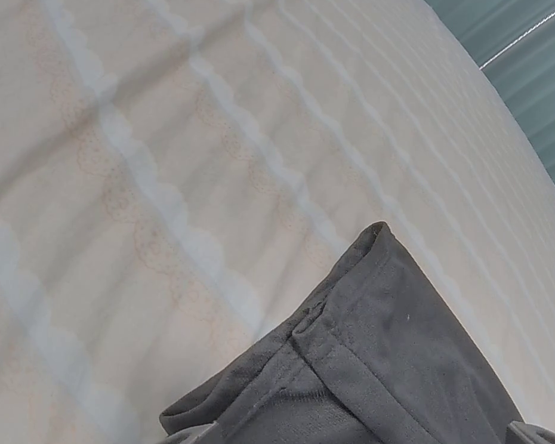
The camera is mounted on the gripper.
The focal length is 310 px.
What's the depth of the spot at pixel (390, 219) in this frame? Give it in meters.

roughly 0.233 m

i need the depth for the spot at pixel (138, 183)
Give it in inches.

roughly 6.1 in

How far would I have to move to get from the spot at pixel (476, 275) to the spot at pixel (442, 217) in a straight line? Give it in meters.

roughly 0.069 m

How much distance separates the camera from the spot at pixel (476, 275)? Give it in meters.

roughly 0.262 m

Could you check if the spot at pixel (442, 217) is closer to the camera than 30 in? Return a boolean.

true

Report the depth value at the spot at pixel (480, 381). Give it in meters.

roughly 0.171 m

